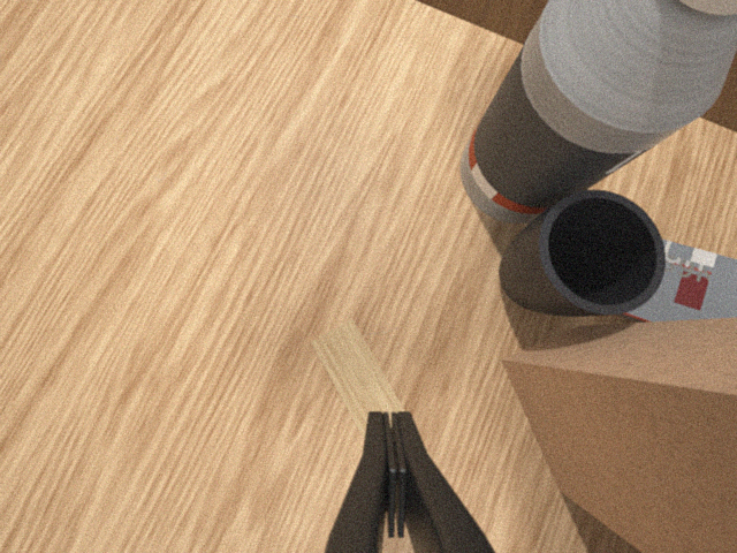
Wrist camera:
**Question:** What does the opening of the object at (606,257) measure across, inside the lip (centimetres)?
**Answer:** about 4.2 cm

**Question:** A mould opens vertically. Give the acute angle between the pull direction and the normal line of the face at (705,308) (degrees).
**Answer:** about 18°

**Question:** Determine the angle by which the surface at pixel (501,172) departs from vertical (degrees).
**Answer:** about 0°

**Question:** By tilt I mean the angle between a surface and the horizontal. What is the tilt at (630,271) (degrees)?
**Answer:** about 89°

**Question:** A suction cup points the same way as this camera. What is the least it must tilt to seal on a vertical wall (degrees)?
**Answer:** about 80°

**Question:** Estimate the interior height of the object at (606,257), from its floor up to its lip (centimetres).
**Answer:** about 5.0 cm

